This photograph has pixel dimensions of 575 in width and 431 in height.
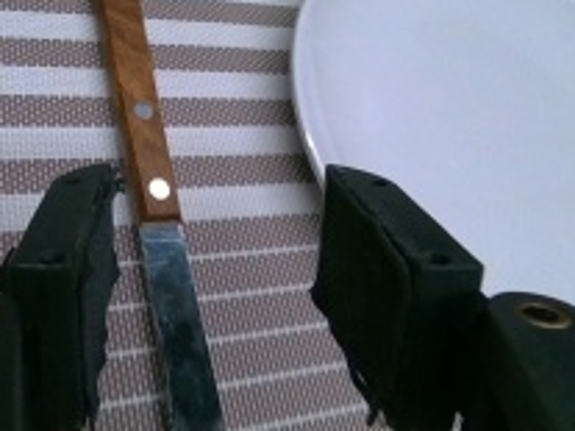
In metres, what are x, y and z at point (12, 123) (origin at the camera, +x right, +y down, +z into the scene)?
(-0.083, -0.028, 0.169)

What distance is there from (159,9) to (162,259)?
99 millimetres

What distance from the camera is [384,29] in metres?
0.26

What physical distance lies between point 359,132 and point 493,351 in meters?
0.16

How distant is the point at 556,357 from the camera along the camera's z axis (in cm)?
7.0

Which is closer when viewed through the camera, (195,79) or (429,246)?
(429,246)

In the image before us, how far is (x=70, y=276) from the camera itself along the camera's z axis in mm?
72

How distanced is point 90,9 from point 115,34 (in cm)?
2.0

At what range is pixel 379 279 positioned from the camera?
3.43 inches

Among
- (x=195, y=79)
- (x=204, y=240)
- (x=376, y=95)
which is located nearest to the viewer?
(x=204, y=240)

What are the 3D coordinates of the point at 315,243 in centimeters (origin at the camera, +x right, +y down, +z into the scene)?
(0.8, 0.9, 20.5)

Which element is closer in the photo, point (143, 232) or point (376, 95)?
point (143, 232)

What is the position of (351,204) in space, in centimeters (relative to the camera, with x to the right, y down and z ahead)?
(0.9, -0.2, 9.6)

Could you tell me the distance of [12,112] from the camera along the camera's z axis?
0.561 ft

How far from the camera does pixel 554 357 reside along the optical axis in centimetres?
6.9

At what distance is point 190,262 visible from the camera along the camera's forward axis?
18.0 centimetres

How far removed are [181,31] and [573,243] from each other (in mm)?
170

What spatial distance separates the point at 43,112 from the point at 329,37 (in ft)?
0.36

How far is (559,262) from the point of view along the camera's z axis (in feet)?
0.81

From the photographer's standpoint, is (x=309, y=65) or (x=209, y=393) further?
(x=309, y=65)

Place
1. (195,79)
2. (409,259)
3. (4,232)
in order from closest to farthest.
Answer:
(409,259), (4,232), (195,79)

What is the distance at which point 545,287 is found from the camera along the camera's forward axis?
0.785 ft

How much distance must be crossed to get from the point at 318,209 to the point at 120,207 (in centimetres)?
6.9
